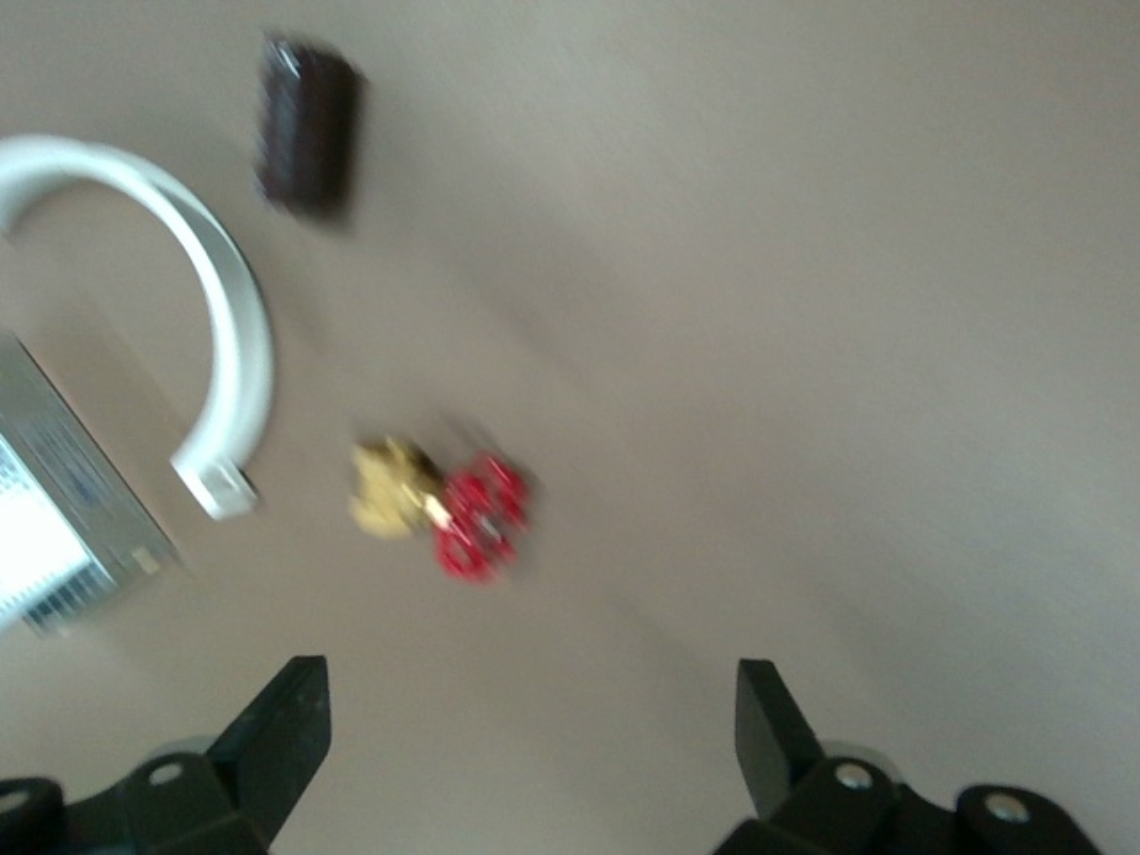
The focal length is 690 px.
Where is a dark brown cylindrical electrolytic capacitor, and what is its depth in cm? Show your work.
Position in the image: (310, 84)
Endpoints: (298, 212), (313, 47)
Size in the image = sqrt((313 - 298)**2 + (212 - 47)**2) = 166 px
Physical size ~ 6.1 cm
Distance = focal length * physical size / size in the image = 690 * 6.1 / 166 = 25.4 cm
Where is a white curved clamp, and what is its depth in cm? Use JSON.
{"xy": [38, 164], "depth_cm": 29.6}
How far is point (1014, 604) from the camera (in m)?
0.277
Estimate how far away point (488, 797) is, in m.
0.354
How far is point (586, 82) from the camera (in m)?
0.260
